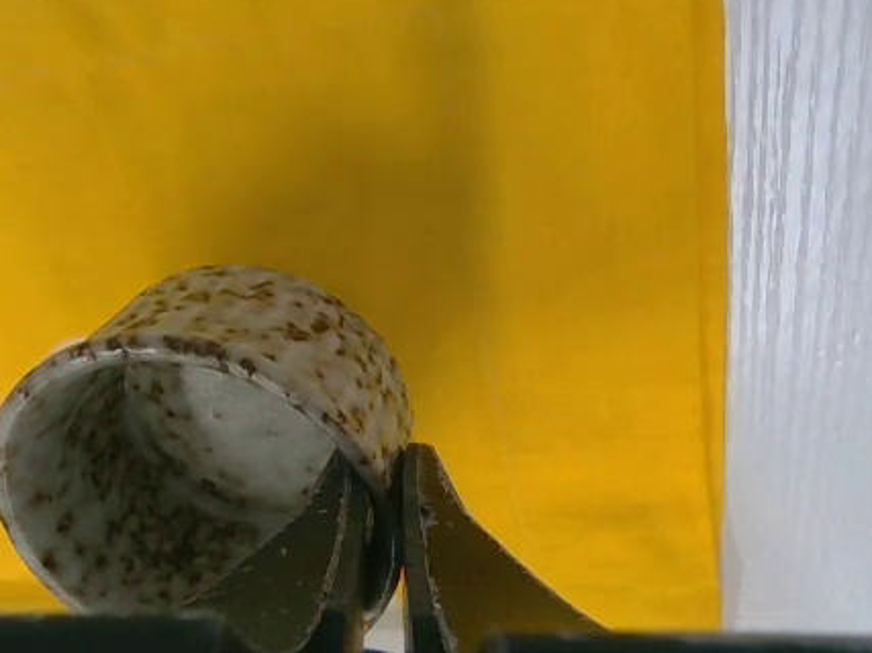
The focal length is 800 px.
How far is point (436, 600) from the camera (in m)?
0.08
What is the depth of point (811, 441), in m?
0.18
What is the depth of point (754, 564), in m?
0.20
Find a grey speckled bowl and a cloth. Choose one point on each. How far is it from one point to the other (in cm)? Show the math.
Grey speckled bowl: pixel (166, 441), depth: about 17.1 cm
Cloth: pixel (419, 84), depth: about 15.7 cm
Gap in the image plane: about 9.0 cm
Depth gap = 17.1 - 15.7 = 1.4 cm
Distance = sqrt(gap in the image plane^2 + depth gap^2) = sqrt(9.0^2 + 1.4^2) = 9.1 cm
